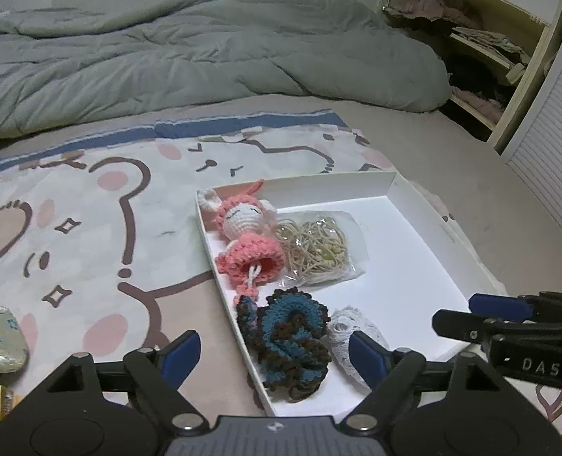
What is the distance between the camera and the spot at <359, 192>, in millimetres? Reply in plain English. It's roughly 437 mm from the lens.
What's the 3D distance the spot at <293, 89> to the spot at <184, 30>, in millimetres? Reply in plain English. Estimated: 362 mm.
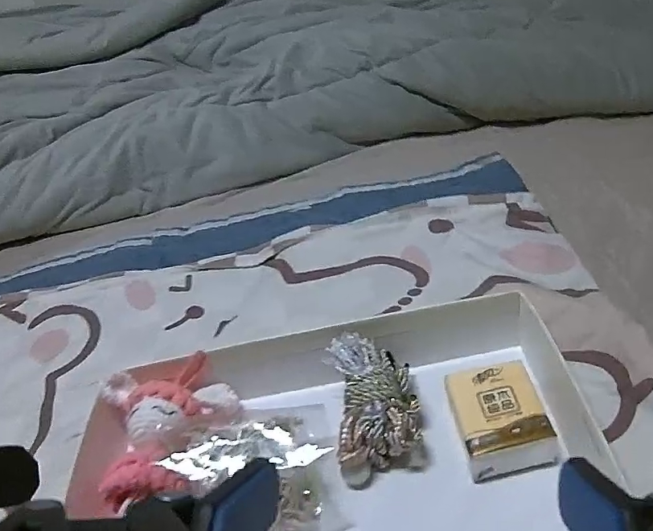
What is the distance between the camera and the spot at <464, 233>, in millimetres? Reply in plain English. It's roughly 539 mm from the lens.
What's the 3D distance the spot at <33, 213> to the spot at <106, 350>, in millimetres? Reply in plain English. Estimated: 333 mm.
